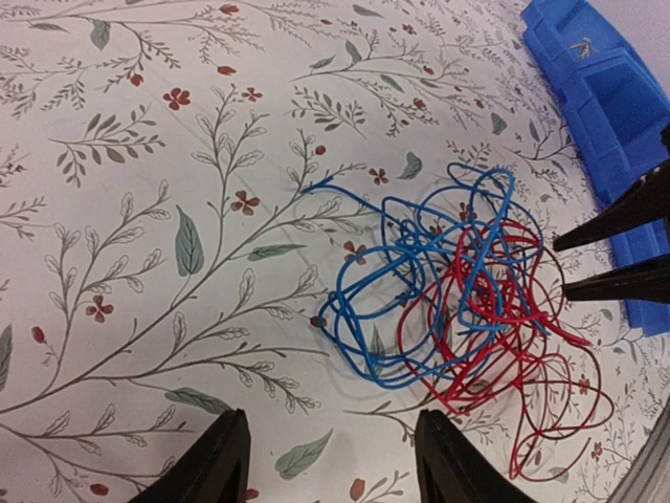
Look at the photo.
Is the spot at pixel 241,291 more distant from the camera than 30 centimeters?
No.
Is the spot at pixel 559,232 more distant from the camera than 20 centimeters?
Yes.
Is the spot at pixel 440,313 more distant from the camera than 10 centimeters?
Yes.
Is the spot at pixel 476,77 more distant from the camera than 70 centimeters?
No.
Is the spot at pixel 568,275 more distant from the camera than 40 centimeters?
No.
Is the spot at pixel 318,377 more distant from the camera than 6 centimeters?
Yes.
